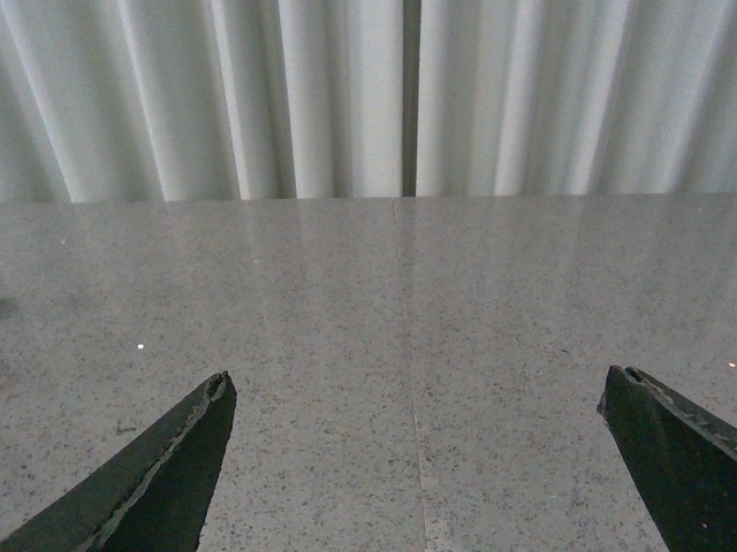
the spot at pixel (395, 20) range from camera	556mm
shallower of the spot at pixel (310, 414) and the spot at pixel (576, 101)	the spot at pixel (310, 414)
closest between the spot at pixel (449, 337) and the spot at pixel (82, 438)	the spot at pixel (82, 438)
